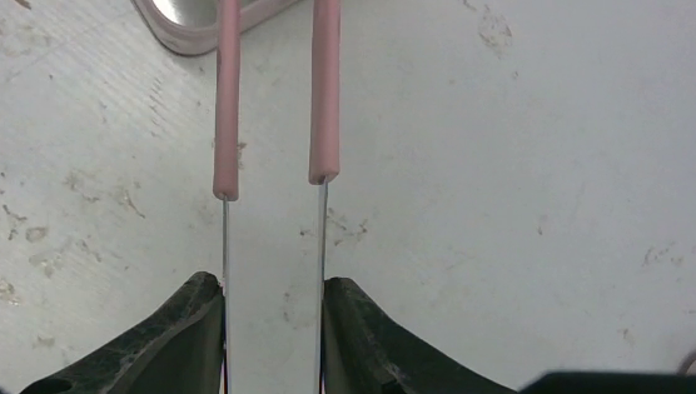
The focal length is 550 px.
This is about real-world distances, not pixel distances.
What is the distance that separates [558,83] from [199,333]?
294mm

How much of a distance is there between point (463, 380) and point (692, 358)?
0.368 metres

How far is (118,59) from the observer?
0.257 m

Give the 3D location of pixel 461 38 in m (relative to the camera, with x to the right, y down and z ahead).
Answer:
(0.061, -0.087, 0.312)

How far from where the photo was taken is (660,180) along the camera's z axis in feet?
1.181

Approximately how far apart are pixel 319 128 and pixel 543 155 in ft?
0.752

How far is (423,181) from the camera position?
1.022 ft

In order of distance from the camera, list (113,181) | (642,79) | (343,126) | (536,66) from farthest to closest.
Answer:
1. (642,79)
2. (536,66)
3. (343,126)
4. (113,181)

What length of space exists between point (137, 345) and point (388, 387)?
0.044 meters

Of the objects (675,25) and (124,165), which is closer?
(124,165)

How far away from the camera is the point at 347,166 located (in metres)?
0.297

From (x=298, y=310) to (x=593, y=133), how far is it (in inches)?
8.06

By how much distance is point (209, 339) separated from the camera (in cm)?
9.9

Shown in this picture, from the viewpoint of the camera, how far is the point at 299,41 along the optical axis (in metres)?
0.284

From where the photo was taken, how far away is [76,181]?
0.838ft

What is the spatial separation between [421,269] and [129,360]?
248 mm

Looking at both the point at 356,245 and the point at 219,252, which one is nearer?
the point at 219,252

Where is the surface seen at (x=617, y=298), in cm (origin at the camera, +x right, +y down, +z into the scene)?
(16.7, 6.4, 35.7)

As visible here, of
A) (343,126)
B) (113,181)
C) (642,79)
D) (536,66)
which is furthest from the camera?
(642,79)

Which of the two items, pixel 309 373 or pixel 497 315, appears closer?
pixel 309 373

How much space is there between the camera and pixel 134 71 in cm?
26.0

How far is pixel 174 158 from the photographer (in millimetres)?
269

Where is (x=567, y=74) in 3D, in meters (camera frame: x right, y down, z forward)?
(0.126, -0.071, 0.334)
